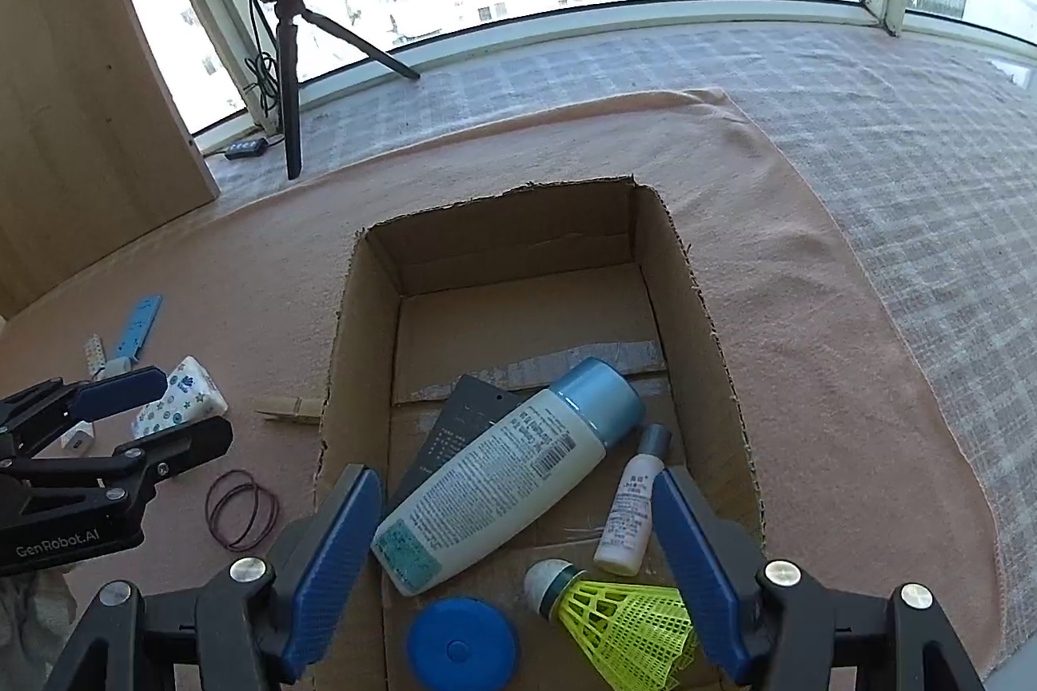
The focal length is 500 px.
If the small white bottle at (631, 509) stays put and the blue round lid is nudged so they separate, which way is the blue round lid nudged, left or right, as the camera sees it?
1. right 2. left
2.
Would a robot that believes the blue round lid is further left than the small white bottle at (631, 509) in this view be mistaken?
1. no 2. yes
1.
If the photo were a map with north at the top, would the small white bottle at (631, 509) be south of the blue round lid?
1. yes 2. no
2.
